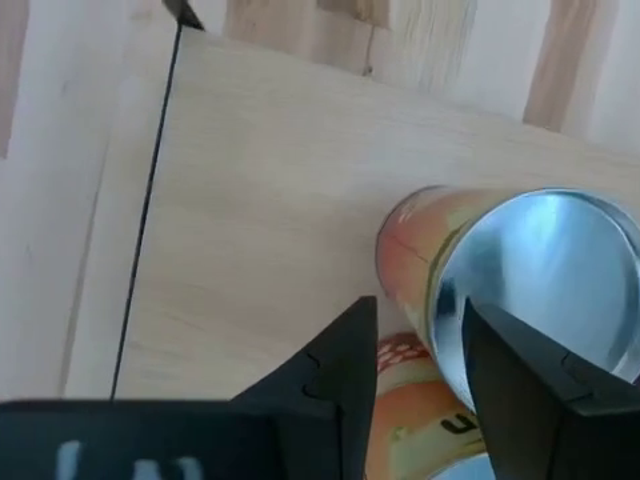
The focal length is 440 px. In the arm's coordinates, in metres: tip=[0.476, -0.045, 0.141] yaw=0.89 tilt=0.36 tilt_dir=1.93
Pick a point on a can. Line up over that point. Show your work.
Can: at (542, 252)
Where the gripper would land: (417, 311)
Offset right in the image ≈ 0.034 m
Offset up in the image ≈ 0.016 m
Image right, in the arm's axes = (cos(yaw), sin(yaw)) = (cos(0.89), sin(0.89)) = (0.629, 0.777)
Image up, in the arm's axes = (-sin(yaw), cos(yaw)) = (-0.777, 0.629)
Move = offset right · image right + offset up · image up = 0.034 · (0.629, 0.777) + 0.016 · (-0.777, 0.629) = (0.009, 0.036) m
Target = tip + move = (0.476, -0.045) + (0.009, 0.036) = (0.485, -0.009) m
Distance to move = √(0.009² + 0.036²) = 0.037 m
Lined up before the move (within 0.02 m)? 0.037 ≥ 0.02, so no
